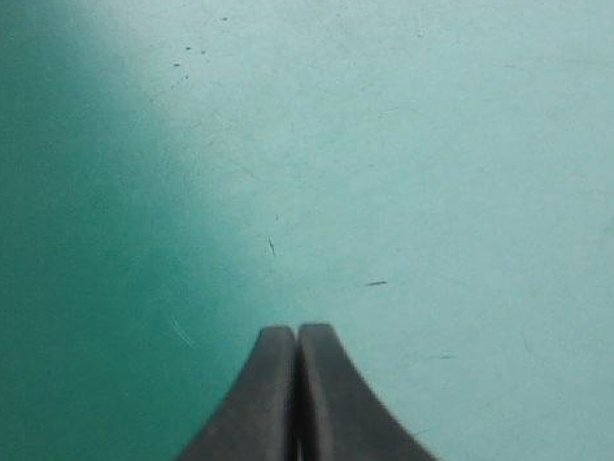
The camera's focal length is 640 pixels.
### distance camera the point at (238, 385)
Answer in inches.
3.7in.

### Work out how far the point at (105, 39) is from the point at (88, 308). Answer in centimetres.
17.9cm.

